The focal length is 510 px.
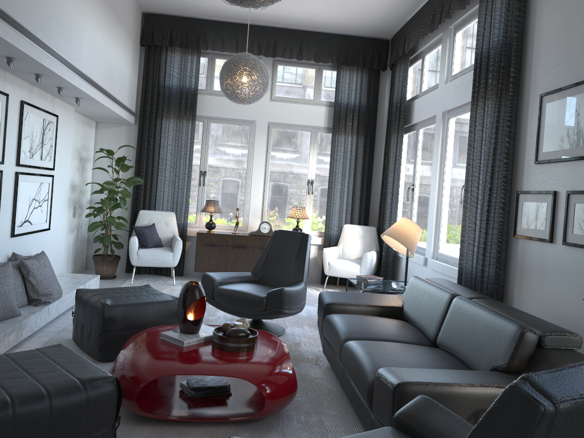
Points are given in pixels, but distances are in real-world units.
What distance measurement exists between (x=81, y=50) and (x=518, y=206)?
3614 mm

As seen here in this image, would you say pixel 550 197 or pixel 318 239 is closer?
pixel 550 197

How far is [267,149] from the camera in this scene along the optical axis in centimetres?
666

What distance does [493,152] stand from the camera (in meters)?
3.73

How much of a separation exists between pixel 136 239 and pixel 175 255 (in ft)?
1.58

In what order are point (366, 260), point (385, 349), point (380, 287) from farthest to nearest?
1. point (366, 260)
2. point (380, 287)
3. point (385, 349)

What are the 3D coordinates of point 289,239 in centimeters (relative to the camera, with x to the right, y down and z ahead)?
(-2, 36, 449)

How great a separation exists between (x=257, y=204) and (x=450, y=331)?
162 inches

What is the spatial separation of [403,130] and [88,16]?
354cm

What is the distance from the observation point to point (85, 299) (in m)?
3.37

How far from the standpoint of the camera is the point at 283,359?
264cm

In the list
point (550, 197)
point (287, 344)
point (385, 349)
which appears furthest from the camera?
point (287, 344)

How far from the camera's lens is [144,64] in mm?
6385

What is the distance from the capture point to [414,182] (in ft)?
19.0

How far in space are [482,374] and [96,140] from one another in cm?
559

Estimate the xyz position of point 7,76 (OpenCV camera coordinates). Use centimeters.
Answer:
(-211, -90, 374)

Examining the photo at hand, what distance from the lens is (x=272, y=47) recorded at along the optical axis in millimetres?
6502

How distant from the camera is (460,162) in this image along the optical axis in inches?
185

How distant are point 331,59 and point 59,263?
4.06 meters

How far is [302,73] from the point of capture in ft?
22.1

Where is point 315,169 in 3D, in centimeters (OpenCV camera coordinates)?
(31, -39, 674)

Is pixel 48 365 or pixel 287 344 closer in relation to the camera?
pixel 48 365

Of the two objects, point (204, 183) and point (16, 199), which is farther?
point (204, 183)
